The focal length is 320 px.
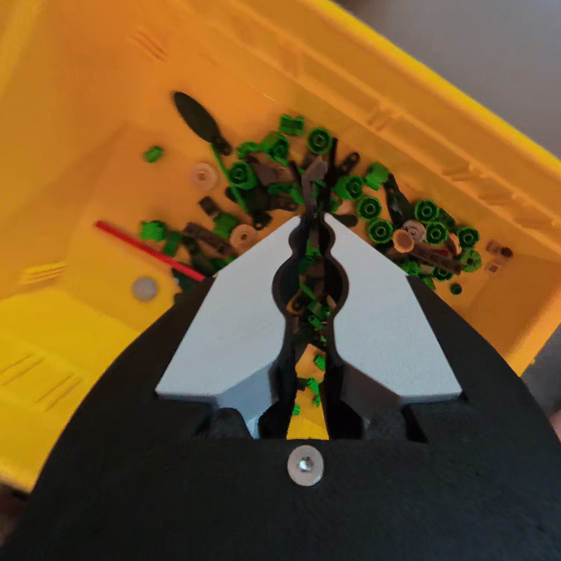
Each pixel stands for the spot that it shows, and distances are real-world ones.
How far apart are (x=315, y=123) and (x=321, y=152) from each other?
0.019m

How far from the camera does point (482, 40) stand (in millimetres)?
169

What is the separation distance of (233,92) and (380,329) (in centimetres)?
17.8

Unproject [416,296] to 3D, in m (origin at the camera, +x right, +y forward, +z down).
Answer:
(0.039, 0.085, 0.004)

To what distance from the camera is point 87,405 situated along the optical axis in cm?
7.1

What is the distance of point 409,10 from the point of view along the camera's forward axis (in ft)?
0.551

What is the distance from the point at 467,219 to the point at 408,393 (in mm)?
168

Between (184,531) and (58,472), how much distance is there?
0.027 meters

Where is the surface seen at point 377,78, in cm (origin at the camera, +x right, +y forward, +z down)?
(3.7, 10.7, -7.6)

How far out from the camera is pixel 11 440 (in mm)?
157

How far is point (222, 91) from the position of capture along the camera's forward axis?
0.619 feet

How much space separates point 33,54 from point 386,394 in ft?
0.598

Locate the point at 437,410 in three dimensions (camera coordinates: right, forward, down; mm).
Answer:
(31, 62, 25)

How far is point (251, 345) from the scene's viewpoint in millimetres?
78

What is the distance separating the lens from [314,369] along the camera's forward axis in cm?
23.7

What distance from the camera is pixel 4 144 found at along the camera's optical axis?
14.8 centimetres

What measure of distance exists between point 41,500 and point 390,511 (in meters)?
0.055

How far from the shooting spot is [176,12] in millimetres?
146
